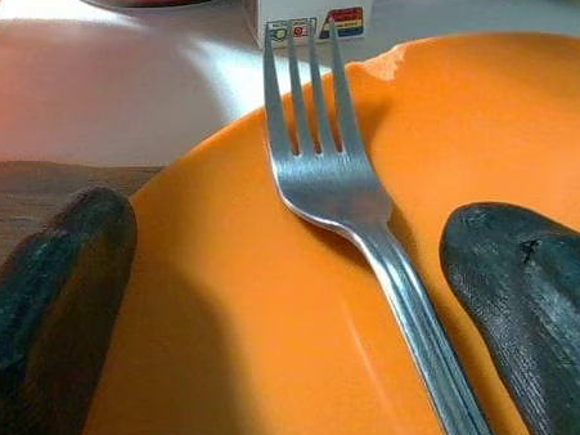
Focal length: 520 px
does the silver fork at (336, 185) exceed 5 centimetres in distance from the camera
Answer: Yep.
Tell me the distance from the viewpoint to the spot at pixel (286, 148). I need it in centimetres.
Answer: 12.8 centimetres.
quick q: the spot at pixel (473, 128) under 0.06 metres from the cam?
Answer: Nope.
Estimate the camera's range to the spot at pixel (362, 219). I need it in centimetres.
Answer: 11.5 centimetres.
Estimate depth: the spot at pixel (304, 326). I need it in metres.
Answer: 0.100 metres.
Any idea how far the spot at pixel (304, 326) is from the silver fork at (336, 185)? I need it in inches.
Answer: 1.4 inches.
